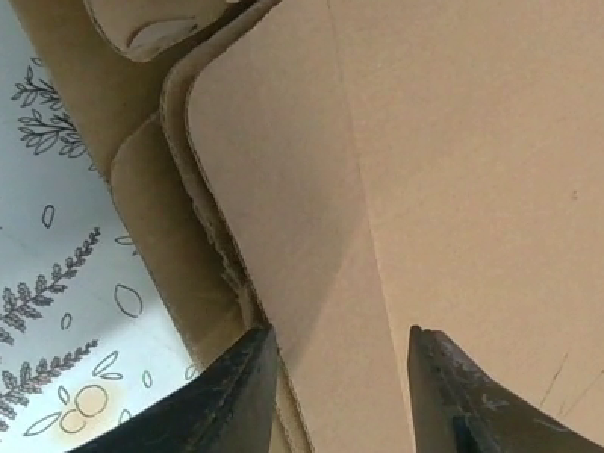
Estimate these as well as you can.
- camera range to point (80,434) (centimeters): 16.5
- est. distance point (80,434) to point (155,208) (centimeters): 6.6
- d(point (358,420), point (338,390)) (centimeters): 1.6
